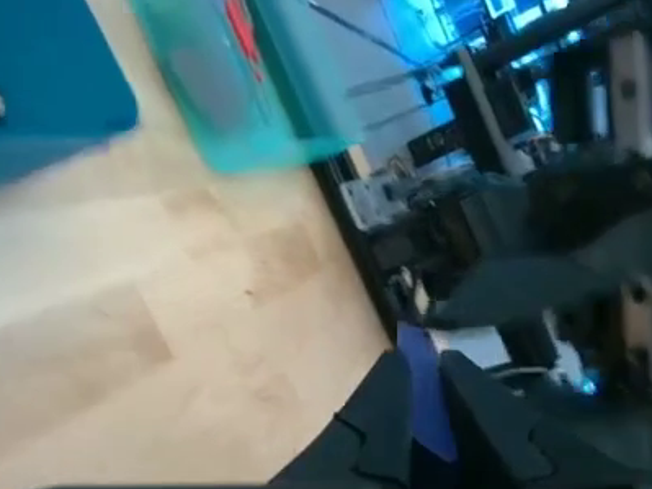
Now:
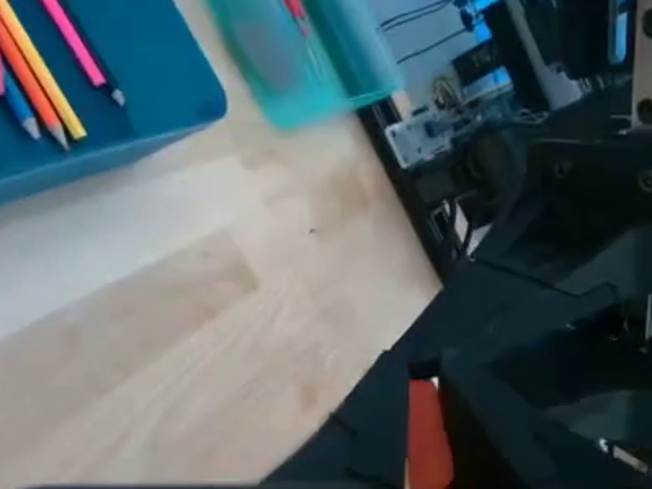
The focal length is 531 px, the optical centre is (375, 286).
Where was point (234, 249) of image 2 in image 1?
[144, 308]
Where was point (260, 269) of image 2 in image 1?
[177, 334]
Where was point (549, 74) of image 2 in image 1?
[509, 153]
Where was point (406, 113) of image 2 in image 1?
[363, 172]
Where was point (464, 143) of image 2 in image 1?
[427, 206]
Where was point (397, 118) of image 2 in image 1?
[354, 176]
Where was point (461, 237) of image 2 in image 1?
[421, 310]
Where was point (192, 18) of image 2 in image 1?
[120, 38]
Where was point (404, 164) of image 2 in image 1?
[361, 225]
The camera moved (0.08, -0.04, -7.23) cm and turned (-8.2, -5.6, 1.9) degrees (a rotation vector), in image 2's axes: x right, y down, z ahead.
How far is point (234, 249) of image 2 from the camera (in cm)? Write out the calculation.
Same point in image 1: (144, 308)
Lens distortion: small
Without the rotation = (144, 308) rotated by (8.2, 5.6, -1.9) degrees = (202, 239)
Disparity in x = 202 - 234 = -32 px
Pixels from centre = 202 - 375 = -173 px
Depth = (focal length * move right - pixels from centre * move ahead) / disparity = (531 * 0.08 - (-173) * (-7.23)) / (-32) = (42.48 - 1250.79) / (-32) = -1208.31 / (-32) = 37.8 cm
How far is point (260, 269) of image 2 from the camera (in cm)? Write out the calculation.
Same point in image 1: (177, 334)
Lens distortion: small
Without the rotation = (177, 334) rotated by (8.2, 5.6, -1.9) degrees = (235, 263)
Disparity in x = 235 - 260 = -25 px
Pixels from centre = 235 - 375 = -140 px
Depth = (focal length * move right - pixels from centre * move ahead) / disparity = (531 * 0.08 - (-140) * (-7.23)) / (-25) = (42.48 - 1012.2) / (-25) = -969.72 / (-25) = 38.8 cm
